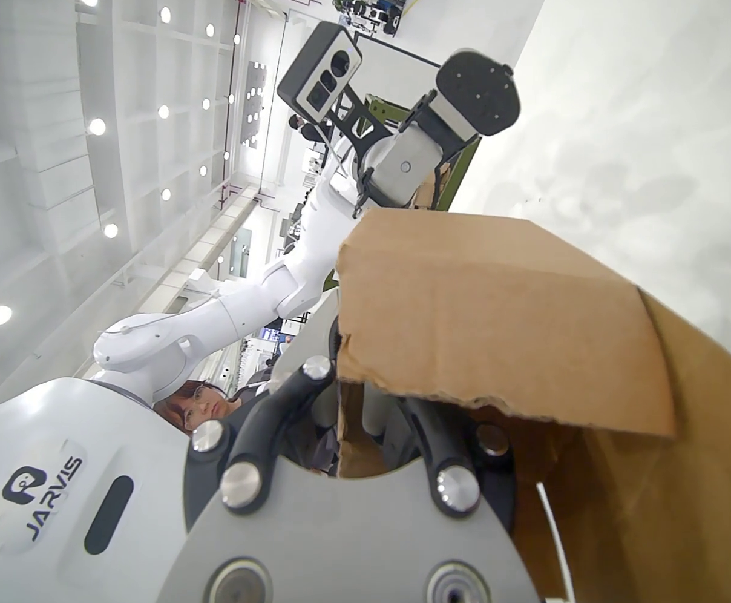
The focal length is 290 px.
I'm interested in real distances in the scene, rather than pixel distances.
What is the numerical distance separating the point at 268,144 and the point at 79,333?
5.030 meters

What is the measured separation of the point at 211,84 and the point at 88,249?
4098 millimetres

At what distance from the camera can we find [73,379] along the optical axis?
0.349 m

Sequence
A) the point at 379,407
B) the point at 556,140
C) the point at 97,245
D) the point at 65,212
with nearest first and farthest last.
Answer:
1. the point at 379,407
2. the point at 556,140
3. the point at 65,212
4. the point at 97,245

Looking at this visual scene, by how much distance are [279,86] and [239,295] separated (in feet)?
1.077

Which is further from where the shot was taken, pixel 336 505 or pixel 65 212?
pixel 65 212

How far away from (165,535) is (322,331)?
0.357 meters

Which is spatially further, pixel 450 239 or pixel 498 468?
pixel 450 239

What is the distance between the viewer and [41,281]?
3.323 meters

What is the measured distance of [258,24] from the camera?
5391mm

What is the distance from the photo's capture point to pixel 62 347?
3.675 meters

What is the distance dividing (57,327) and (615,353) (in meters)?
5.606

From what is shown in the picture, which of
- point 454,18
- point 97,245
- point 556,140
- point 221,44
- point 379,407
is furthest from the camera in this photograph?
point 221,44

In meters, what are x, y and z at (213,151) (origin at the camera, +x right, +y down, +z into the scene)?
(-3.437, -3.368, 6.071)

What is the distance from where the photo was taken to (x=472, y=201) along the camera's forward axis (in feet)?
1.601

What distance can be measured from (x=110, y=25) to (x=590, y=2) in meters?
5.628

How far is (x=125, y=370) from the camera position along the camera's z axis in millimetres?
417

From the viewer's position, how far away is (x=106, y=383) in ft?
1.241

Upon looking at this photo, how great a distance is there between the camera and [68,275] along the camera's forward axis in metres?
3.690

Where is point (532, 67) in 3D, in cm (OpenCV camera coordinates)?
(24.2, -33.8, 37.6)

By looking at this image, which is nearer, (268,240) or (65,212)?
(65,212)

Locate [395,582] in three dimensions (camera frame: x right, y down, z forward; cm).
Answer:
(0.5, 4.7, 4.7)

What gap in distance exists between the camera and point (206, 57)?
16.366ft
